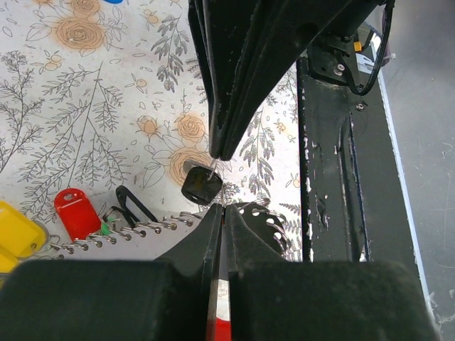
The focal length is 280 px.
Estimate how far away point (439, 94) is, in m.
0.404
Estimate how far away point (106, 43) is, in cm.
26.6
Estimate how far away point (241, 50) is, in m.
0.098
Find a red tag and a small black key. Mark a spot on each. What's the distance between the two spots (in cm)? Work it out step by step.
Red tag: at (76, 212), depth ≈ 19.5 cm
Small black key: at (201, 188), depth ≈ 18.9 cm
Difference across the image ≈ 9.1 cm
Depth difference = 19.5 - 18.9 = 0.6 cm
Straight-line distance = √(difference across the image² + depth difference²) = √(9.1² + 0.6²) = 9.1 cm
